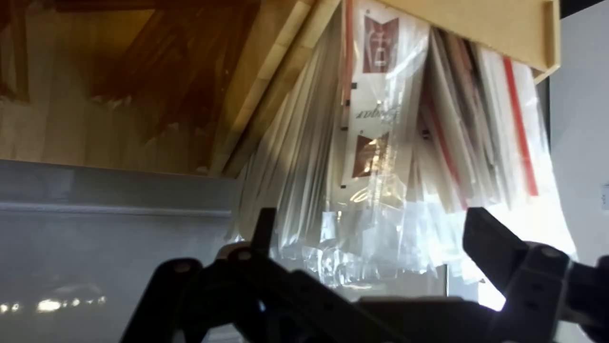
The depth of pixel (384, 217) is 22 cm.
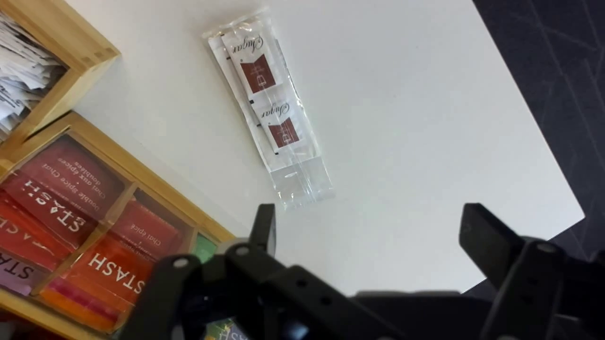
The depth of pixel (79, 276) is 27 cm.
